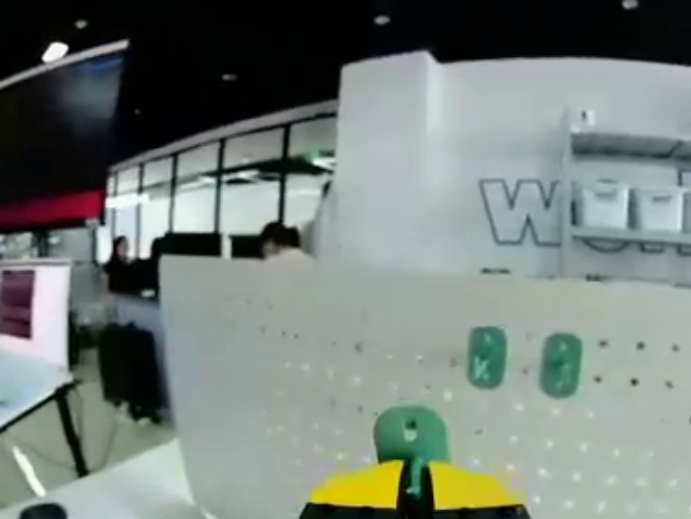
Looking through the camera, the point at <465, 171> is about 270cm away.
Looking through the camera, the pegboard @ <688, 432> is about 17cm away.
Looking through the camera, the point at <532, 139> is about 243cm away.
